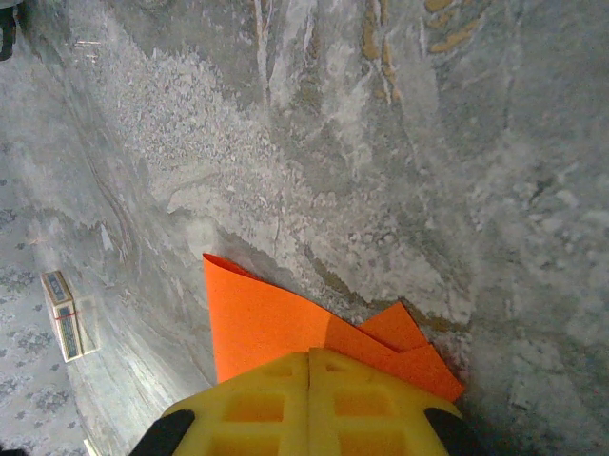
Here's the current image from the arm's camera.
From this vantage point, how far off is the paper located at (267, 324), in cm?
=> It's roughly 11 centimetres from the lens.
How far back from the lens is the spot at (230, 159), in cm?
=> Roughly 10 centimetres from the viewpoint.
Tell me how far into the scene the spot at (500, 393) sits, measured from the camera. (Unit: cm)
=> The spot at (500, 393) sits about 6 centimetres away.
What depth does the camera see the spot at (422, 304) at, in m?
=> Looks like 0.07 metres.
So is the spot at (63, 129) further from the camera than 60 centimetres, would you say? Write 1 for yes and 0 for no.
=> 0
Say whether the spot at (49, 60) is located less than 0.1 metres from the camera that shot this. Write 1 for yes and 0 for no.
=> 0
